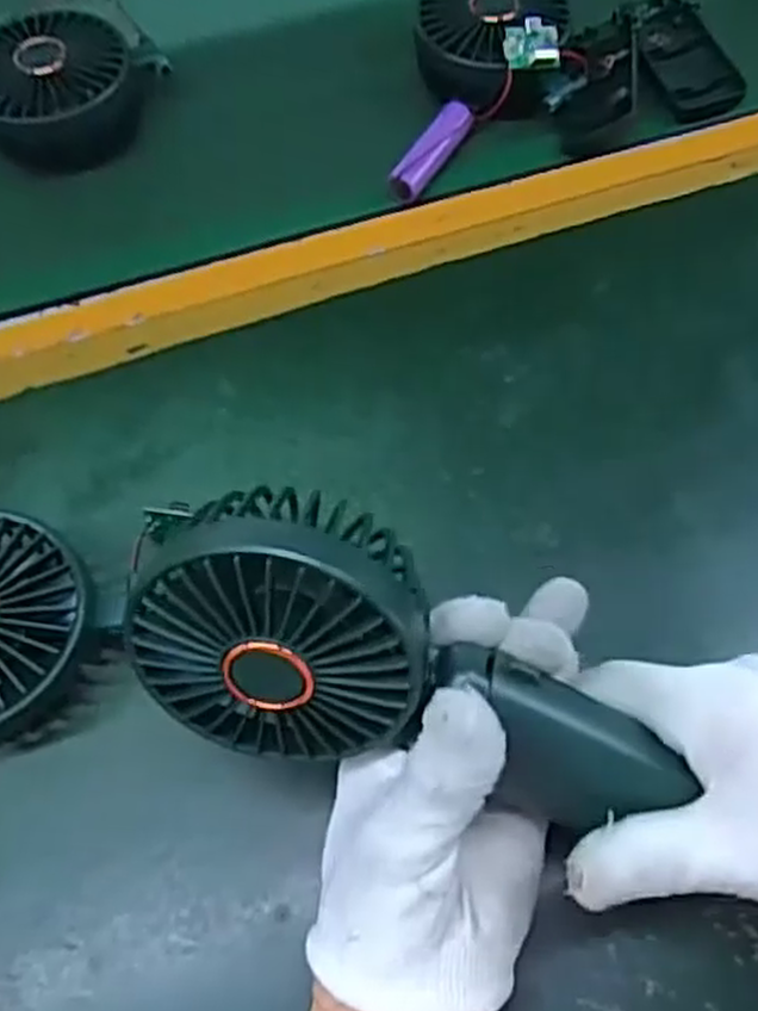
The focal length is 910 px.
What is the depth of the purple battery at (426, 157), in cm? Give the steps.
Edge pixels: (467, 106), (396, 195)
Actual span ≈ 6.2 cm
Apparent span = √((467 - 396)² + (195 - 106)²) = 114 px
Depth = focal length · actual span / apparent span = 910 · 6.2 / 114 = 49.5 cm
